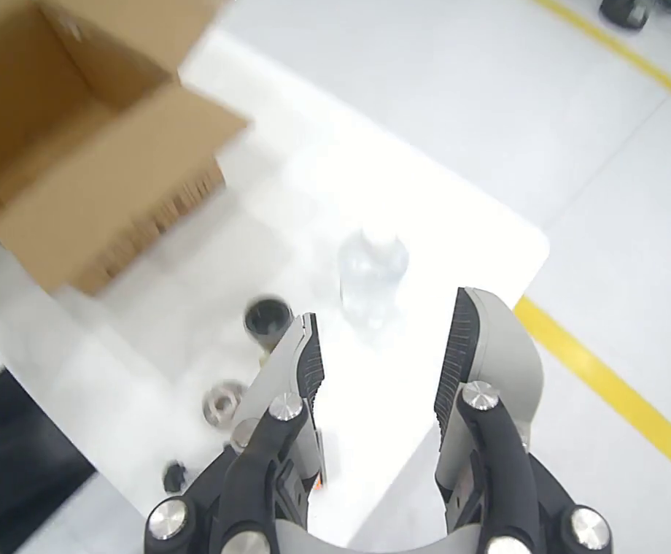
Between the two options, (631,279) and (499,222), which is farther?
(631,279)

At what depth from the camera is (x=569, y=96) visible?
59.64 inches

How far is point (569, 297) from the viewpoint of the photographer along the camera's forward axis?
109.7 cm

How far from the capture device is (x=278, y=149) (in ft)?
1.913

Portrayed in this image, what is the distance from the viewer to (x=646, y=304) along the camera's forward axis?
3.528 feet

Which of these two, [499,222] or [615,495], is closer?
[499,222]

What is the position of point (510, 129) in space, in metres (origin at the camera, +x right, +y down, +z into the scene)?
(0.724, -0.602, 1.437)

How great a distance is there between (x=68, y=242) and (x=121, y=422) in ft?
0.715

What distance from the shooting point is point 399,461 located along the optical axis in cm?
38.0

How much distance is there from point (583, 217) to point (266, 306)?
4.349 ft

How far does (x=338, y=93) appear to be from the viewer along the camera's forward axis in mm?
1520

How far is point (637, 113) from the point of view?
1.469 metres

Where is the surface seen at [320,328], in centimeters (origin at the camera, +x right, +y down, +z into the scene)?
(-2.0, 7.3, 45.4)

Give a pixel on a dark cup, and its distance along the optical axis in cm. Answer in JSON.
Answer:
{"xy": [268, 321], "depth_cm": 39.4}

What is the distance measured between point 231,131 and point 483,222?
352 mm

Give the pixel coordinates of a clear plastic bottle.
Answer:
(373, 268)

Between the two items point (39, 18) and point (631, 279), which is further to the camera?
point (631, 279)

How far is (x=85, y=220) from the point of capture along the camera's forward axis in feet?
1.110

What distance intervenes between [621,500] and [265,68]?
4.384 feet
